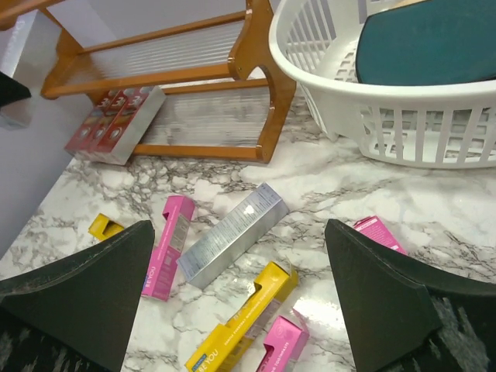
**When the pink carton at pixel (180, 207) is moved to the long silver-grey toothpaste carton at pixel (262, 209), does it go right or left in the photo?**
right

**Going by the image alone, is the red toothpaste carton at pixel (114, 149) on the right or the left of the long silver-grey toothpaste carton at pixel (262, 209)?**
left

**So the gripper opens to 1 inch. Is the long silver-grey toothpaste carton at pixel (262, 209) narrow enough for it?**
No.

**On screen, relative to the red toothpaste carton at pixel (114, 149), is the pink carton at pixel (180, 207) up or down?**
down

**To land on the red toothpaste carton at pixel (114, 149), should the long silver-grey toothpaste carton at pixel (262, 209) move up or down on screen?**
up

